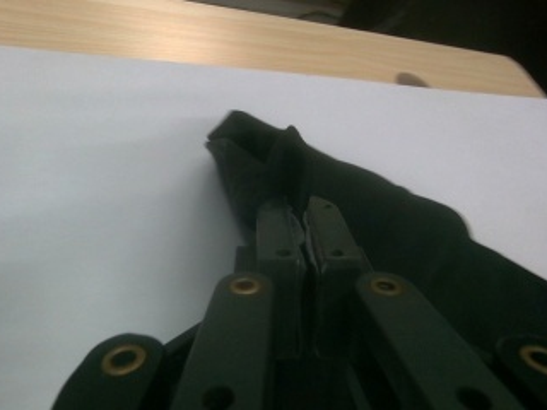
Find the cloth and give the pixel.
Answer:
(409, 231)

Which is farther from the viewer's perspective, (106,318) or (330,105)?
(330,105)

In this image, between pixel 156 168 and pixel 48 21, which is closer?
pixel 156 168

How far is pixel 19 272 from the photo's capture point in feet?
0.462

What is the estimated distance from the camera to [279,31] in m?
0.319

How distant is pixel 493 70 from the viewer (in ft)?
1.502

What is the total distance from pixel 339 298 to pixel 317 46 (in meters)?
0.298

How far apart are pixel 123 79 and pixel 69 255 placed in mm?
110

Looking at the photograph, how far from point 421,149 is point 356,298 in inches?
9.67

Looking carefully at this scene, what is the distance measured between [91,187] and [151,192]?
2.7 centimetres

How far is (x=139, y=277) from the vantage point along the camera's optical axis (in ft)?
0.521

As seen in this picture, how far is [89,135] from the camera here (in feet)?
0.599

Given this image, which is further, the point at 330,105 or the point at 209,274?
the point at 330,105

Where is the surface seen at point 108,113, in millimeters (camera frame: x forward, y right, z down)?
(194, -88, -49)

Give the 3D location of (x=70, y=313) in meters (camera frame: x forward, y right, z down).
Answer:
(0.141, -0.079, 0.043)

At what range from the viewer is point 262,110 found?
24.2cm

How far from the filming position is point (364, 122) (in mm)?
278

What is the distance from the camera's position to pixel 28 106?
6.97 inches
